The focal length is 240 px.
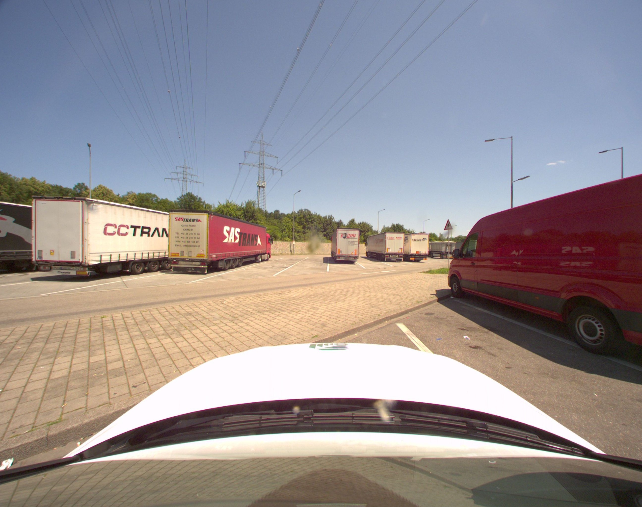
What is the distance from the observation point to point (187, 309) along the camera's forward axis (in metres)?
5.74

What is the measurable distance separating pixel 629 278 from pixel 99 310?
10360 mm

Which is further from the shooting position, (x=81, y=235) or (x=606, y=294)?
(x=81, y=235)

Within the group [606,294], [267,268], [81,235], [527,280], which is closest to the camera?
[606,294]

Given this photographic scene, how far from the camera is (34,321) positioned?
17.3ft

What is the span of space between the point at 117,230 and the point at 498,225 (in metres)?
17.2

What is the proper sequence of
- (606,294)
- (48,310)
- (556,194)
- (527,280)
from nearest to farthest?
(606,294), (556,194), (527,280), (48,310)

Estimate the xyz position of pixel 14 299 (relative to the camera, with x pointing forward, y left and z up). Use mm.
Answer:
(8191, 10596, -1591)

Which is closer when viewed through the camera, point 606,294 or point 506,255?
point 606,294

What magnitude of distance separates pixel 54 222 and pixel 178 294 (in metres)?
8.72

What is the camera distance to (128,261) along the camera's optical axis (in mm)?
13928

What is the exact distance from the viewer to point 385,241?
31883mm

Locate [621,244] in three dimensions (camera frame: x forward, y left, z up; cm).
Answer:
(324, -400, 10)

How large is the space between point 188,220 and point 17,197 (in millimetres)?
101825

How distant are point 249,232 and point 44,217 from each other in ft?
42.1

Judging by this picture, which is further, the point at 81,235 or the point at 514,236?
the point at 81,235

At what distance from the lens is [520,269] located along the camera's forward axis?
5.05 metres

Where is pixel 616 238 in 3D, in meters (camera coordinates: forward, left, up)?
(3.30, -4.00, 0.18)

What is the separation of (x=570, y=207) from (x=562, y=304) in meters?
1.64

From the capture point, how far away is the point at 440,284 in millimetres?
10170

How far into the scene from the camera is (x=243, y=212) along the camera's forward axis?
44864 mm

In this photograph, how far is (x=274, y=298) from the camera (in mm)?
7143

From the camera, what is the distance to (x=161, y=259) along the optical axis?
1653cm
